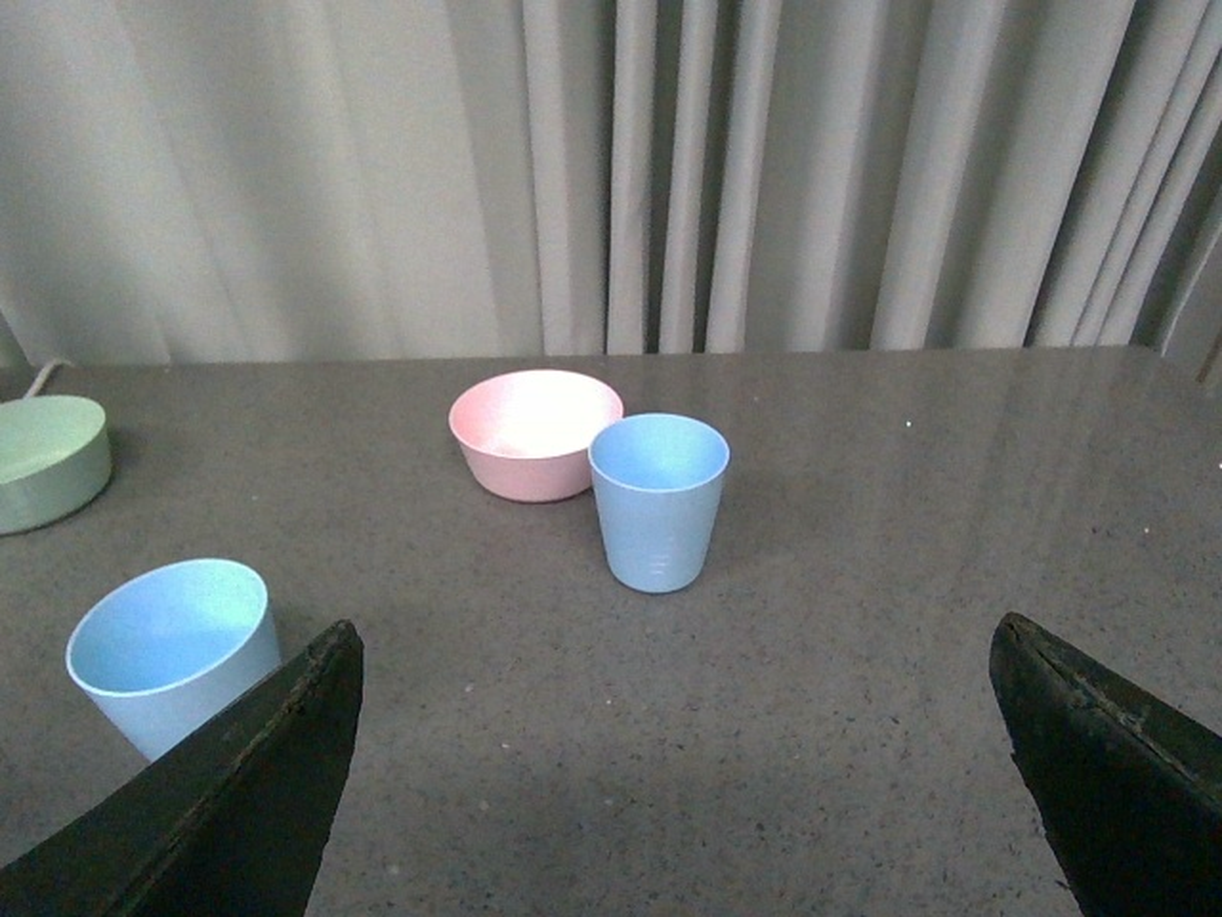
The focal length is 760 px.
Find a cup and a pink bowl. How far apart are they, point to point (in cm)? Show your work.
Cup: pixel (655, 463), depth ≈ 45.6 cm
Pink bowl: pixel (524, 428), depth ≈ 57.6 cm
Gap in the image plane ≈ 9.6 cm
Depth gap = 57.6 − 45.6 = 12.0 cm
Total distance = √(gap in the image plane² + depth gap²) = √(9.6² + 12.0²) = 15.4 cm
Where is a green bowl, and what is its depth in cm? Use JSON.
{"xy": [52, 434], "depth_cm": 55.6}
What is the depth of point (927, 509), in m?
0.506
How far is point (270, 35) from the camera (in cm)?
56.0
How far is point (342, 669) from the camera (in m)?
0.092
